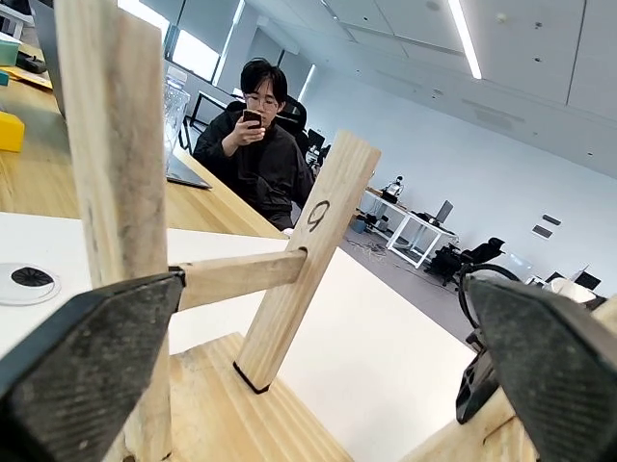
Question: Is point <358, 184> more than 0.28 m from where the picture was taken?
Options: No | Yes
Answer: No

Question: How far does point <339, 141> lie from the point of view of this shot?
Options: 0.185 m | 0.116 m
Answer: 0.185 m

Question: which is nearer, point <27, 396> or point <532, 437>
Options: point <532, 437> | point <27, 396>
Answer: point <27, 396>

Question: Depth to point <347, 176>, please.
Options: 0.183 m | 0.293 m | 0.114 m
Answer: 0.183 m

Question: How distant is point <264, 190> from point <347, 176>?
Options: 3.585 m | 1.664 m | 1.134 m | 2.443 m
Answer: 1.134 m

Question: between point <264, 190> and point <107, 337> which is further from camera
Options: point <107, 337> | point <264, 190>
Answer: point <264, 190>

